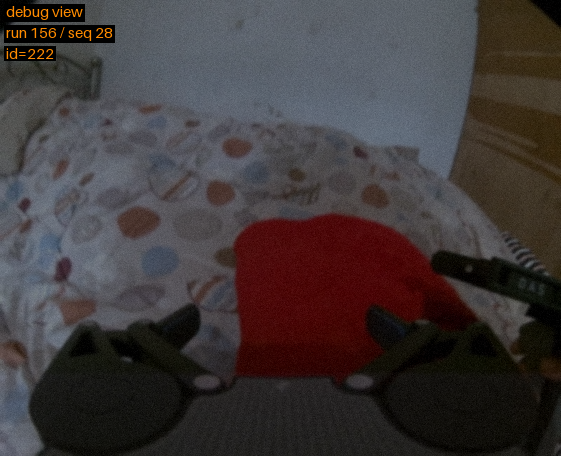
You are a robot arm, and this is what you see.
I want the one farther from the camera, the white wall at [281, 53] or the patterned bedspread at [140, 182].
the white wall

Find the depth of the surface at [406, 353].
around 3 inches

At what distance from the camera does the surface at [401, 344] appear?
around 3 inches

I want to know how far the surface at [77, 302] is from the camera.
around 9 inches

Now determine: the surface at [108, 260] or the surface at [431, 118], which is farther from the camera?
the surface at [431, 118]

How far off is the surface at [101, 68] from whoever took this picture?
around 42 inches

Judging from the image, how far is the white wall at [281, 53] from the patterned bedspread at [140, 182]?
around 46 inches

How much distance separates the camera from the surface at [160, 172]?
around 16 inches

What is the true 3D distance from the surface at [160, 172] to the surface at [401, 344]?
around 18 inches

